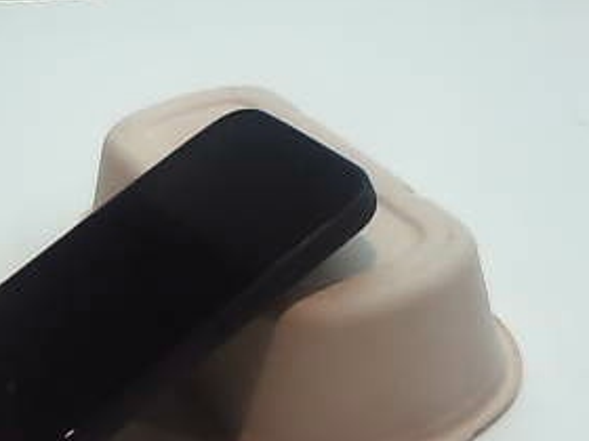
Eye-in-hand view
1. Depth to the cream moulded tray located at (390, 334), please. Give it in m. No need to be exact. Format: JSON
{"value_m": 0.29}
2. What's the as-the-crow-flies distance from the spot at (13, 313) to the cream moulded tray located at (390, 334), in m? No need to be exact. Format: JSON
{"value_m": 0.12}
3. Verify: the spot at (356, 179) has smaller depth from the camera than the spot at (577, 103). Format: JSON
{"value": true}
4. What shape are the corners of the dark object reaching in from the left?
They are rounded rather than sharp.
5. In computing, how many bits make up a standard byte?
Eight bits
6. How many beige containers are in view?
Just one
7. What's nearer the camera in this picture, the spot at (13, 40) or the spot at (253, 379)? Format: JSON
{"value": "spot at (253, 379)"}
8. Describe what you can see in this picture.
An upside-down beige moulded tray sits on a pale surface, with a smooth black bar-like object extending over it from the lower left.
